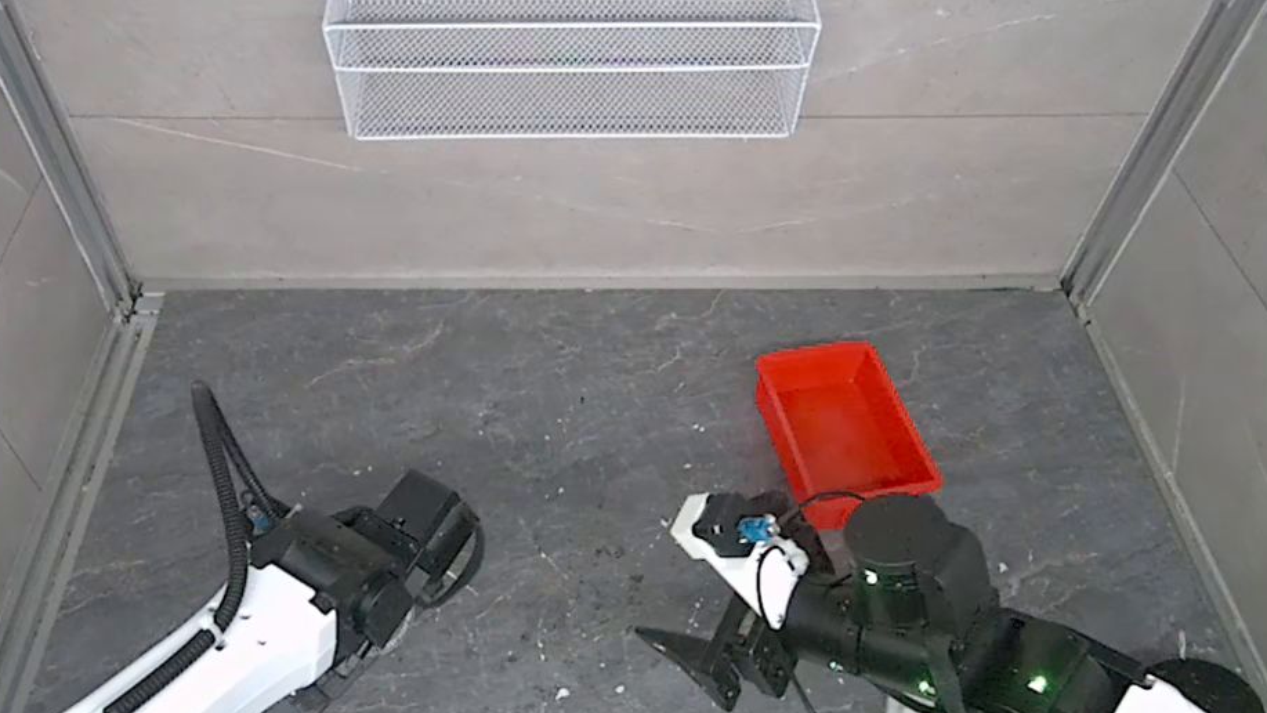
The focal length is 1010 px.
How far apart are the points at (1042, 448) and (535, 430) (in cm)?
55.0
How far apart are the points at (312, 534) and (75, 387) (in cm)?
74.8
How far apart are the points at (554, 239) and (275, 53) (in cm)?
38.4
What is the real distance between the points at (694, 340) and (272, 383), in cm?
48.8
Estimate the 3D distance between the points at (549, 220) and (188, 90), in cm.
42.1
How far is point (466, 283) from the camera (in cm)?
125.2
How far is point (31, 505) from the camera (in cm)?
109.3
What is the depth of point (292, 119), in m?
1.089
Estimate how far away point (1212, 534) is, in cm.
106.8
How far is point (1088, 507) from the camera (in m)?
1.039
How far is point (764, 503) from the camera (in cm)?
68.6
